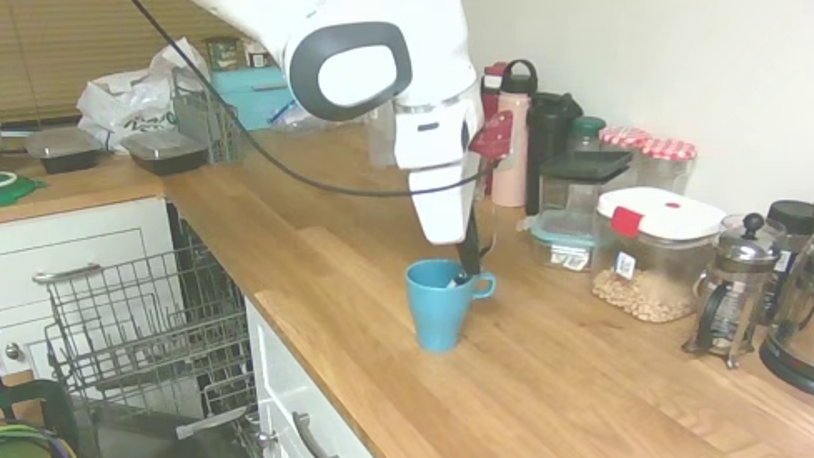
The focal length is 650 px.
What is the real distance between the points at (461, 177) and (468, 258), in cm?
12.0
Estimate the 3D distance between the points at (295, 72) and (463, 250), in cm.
27.8
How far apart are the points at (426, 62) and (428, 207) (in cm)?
13.1
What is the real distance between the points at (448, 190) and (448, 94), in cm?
9.1
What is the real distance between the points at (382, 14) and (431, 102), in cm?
9.2
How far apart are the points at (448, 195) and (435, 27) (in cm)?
14.8
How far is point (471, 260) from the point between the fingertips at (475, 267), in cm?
2.1
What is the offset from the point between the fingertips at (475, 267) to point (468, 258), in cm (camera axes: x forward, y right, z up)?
-2.0, -1.1, 0.8
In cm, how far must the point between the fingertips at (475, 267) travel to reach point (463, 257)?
2.8
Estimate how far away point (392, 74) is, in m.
0.580
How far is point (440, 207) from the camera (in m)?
0.619
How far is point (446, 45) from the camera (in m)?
0.589
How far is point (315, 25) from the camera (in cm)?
56.8
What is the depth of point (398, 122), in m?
0.638
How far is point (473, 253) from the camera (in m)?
0.745
